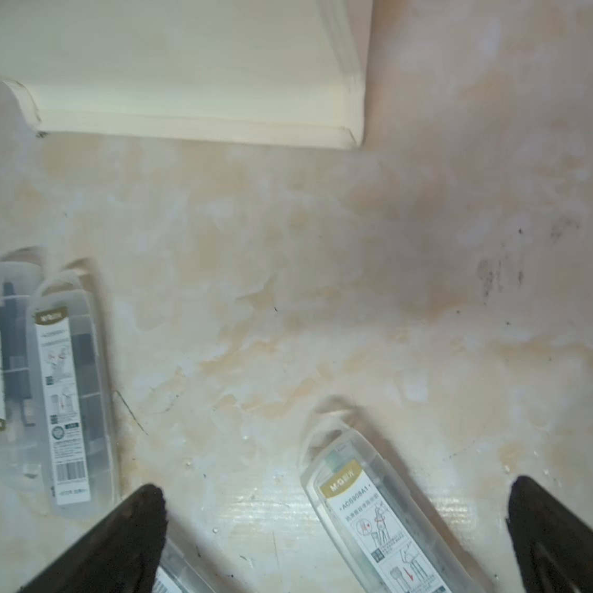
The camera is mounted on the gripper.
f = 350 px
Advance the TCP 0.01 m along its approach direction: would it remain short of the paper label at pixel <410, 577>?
yes

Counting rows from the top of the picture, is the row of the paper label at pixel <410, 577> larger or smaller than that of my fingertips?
The row number is larger for the paper label at pixel <410, 577>.

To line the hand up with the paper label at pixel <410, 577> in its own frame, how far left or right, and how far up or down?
You'd move 3.4 cm to the right and 9.7 cm down.

